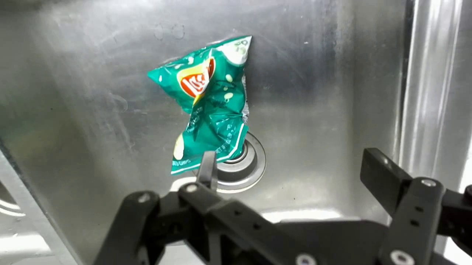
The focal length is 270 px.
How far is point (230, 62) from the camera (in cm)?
29.0
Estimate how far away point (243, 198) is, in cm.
42.7
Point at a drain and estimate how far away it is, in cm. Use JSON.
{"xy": [247, 176], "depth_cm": 41.8}
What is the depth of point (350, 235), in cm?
8.6
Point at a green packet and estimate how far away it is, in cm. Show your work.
Position in the image: (217, 99)
Edges: (198, 49), (225, 161)
Apparent span = √((225 − 198)² + (161 − 49)²) = 115 px
Actual span ≈ 13.2 cm
Distance = focal length × actual span / apparent span = 270 × 13.2 / 115 = 31.0 cm
